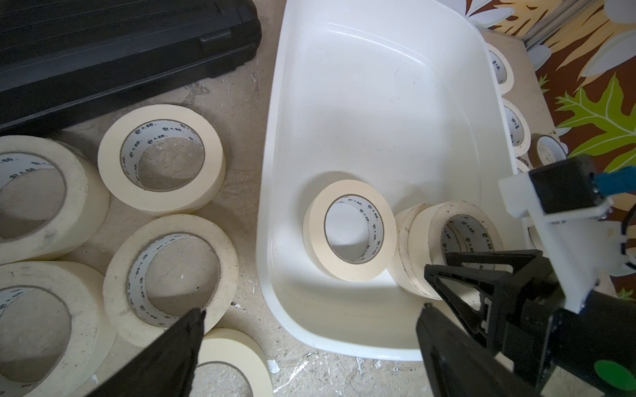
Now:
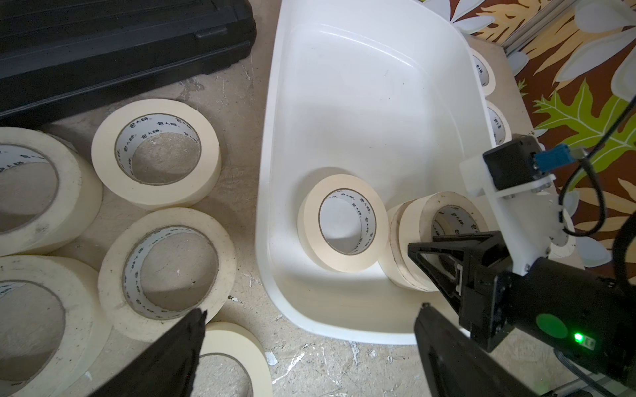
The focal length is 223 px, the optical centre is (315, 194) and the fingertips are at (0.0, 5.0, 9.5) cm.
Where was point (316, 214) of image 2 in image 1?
[322, 220]
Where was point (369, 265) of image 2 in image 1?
[377, 273]
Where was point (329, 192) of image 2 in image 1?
[336, 198]
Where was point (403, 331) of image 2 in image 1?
[410, 346]
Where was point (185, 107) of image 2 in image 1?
[189, 112]
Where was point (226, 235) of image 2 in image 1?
[228, 242]
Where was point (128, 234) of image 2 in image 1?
[132, 241]
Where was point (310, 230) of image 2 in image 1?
[315, 236]
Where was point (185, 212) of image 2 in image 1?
[187, 219]
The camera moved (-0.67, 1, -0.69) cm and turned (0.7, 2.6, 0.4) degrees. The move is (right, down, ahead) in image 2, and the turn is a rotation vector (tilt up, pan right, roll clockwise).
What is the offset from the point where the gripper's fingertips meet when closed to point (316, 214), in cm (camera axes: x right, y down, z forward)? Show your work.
Match in image 1: (322, 220)
Lens distortion: small, but non-square pixels can throw off triangulation
Estimated depth ~ 27.0 cm
Right of the camera ~ 0.1 cm
Down from the camera ~ 2.2 cm
Offset = (right, down, depth) - fingertips = (0.1, 2.2, 27.0) - (0.0, 5.0, 9.5) = (0.1, -2.8, 17.5) cm
Would the fingertips close on that exact spot? no
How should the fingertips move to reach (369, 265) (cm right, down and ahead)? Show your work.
Match in image 1: (377, 273)
Lens distortion: small
Without the rotation = (377, 273) rotated by (-0.7, -2.6, -0.4) degrees = (367, 275)
Parallax in y = 275 - 265 = 10 px
Pixels from centre = 275 - 194 = 81 px
Depth = (focal length * move down - pixels from centre * move ahead) / parallax = (223 * 1 - 81 * (-0.69)) / 10 = (223 - (-55.89)) / 10 = 278.89 / 10 = 27.9 cm
Right of the camera ~ 6.7 cm
Down from the camera ~ 8.3 cm
Offset = (right, down, depth) - fingertips = (6.7, 8.3, 27.9) - (0.0, 5.0, 9.5) = (6.7, 3.3, 18.4) cm
Would the fingertips close on that exact spot? no
